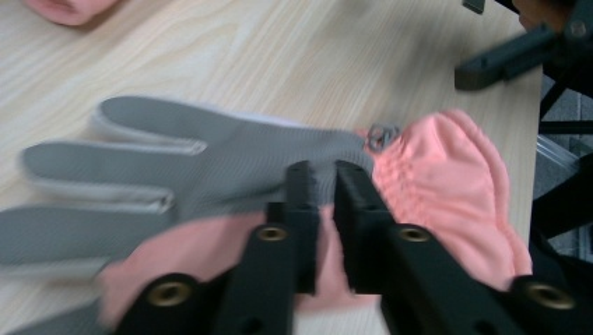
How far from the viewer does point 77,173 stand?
0.102 meters

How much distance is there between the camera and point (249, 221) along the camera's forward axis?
9.7 centimetres

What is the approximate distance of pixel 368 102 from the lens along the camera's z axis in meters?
0.207

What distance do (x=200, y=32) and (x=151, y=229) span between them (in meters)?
0.147

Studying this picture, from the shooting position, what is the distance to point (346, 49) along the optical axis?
0.223 meters

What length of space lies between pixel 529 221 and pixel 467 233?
12.9 cm

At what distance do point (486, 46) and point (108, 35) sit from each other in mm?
297

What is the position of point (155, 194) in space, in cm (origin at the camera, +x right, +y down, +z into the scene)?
(-4.8, 0.9, 10.3)

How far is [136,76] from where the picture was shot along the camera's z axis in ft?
0.561

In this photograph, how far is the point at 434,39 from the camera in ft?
0.837

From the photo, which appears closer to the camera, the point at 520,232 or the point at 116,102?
the point at 116,102

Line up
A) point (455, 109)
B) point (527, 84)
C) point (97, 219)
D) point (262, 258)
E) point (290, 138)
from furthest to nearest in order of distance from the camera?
1. point (527, 84)
2. point (455, 109)
3. point (290, 138)
4. point (97, 219)
5. point (262, 258)

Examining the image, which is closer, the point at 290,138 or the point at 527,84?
the point at 290,138

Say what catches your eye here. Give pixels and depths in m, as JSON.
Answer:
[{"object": "glove", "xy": [449, 173], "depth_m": 0.127}]

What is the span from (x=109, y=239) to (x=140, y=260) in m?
0.013

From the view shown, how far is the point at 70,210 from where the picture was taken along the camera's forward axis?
0.303 feet

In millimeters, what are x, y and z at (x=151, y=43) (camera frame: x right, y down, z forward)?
(-88, -75, 183)

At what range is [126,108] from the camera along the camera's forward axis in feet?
0.450
